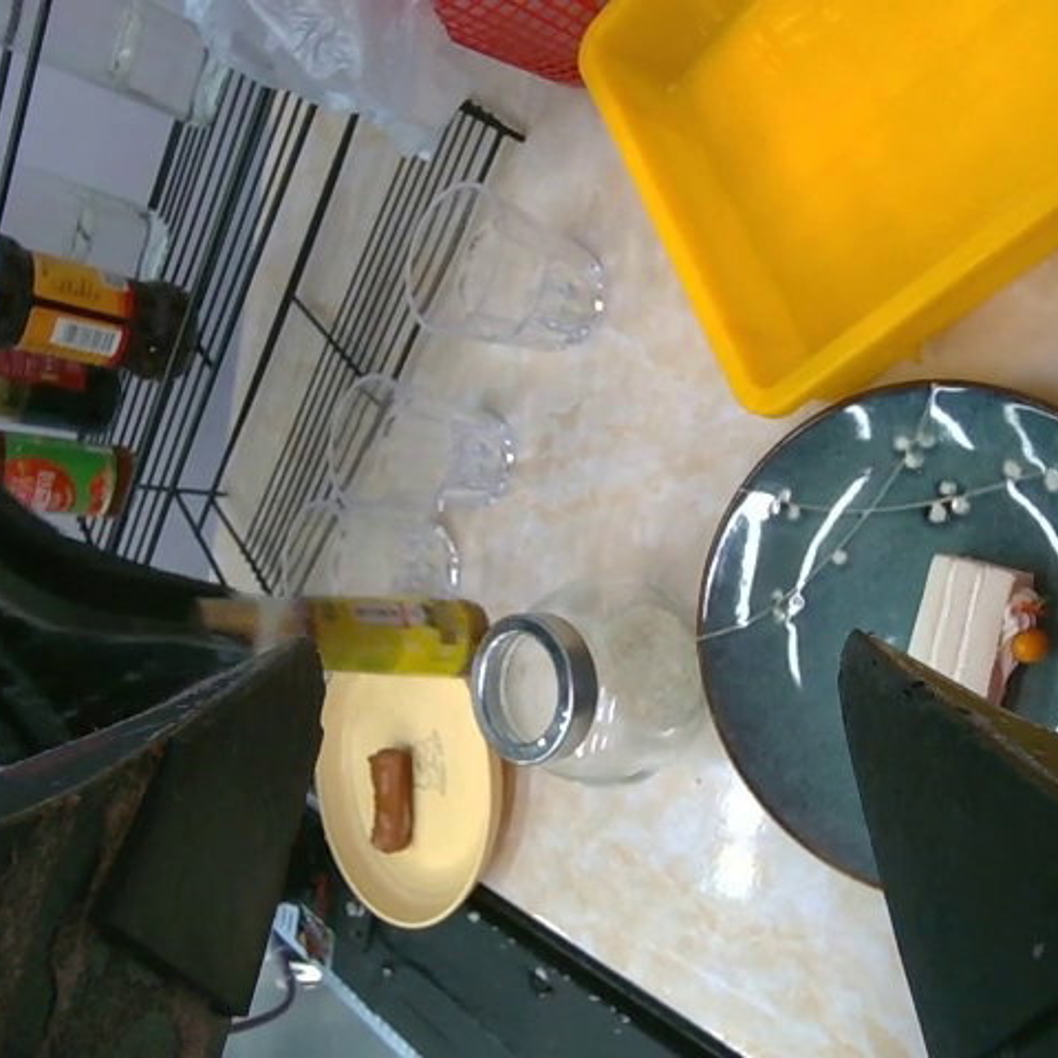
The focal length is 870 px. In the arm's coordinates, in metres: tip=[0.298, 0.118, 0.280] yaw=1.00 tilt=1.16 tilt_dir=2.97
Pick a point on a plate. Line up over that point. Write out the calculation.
Plate: pixel (834, 527)
Spot straight below the gripper: (1000, 655)
Error right in the picture ≈ -0.077 m
Error up in the picture ≈ 0.059 m
Picture right, in the arm's axes = (cos(yaw), sin(yaw)) = (cos(1.00), sin(1.00)) = (0.540, 0.841)
Picture up, in the arm's axes = (-sin(yaw), cos(yaw)) = (-0.841, 0.540)
Move = error right * picture right + error up * picture up = -0.077 * (0.540, 0.841) + 0.059 * (-0.841, 0.540) = (-0.091, -0.033) m
New position = tip + move = (0.298, 0.118) + (-0.091, -0.033) = (0.207, 0.085) m
Length of the move = sqrt((-0.091)^2 + (-0.033)^2) = 0.097 m
Lined up already (within 0.02 m)? 0.097 >= 0.02, so no
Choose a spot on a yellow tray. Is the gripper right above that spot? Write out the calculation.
Yellow tray: pixel (854, 166)
Spot straight below the gripper: (1000, 655)
Error right in the picture ≈ -0.061 m
Error up in the picture ≈ 0.232 m
Picture right, in the arm's axes = (cos(yaw), sin(yaw)) = (cos(1.00), sin(1.00)) = (0.540, 0.841)
Picture up, in the arm's axes = (-sin(yaw), cos(yaw)) = (-0.841, 0.540)
Move = error right * picture right + error up * picture up = -0.061 * (0.540, 0.841) + 0.232 * (-0.841, 0.540) = (-0.228, 0.074) m
New position = tip + move = (0.298, 0.118) + (-0.228, 0.074) = (0.070, 0.192) m
Length of the move = sqrt((-0.228)^2 + 0.074^2) = 0.240 m
Lined up (within 0.02 m)? 0.240 >= 0.02, so no
